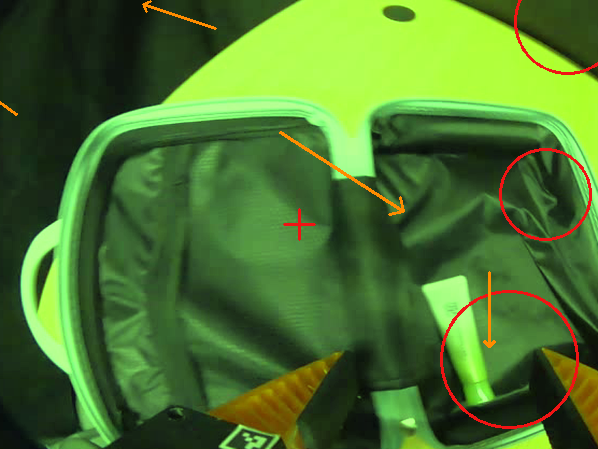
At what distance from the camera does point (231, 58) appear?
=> roughly 38.8 cm
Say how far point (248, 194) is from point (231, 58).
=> roughly 23.8 cm
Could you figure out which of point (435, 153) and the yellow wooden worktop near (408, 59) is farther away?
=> the yellow wooden worktop near (408, 59)
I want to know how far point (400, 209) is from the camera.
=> roughly 29.6 cm
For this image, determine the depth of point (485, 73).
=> roughly 37.9 cm
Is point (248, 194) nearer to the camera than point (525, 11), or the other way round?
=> point (248, 194)
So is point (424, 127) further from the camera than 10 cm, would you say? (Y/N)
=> Y
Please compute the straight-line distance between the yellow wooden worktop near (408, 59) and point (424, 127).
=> roughly 17.8 cm
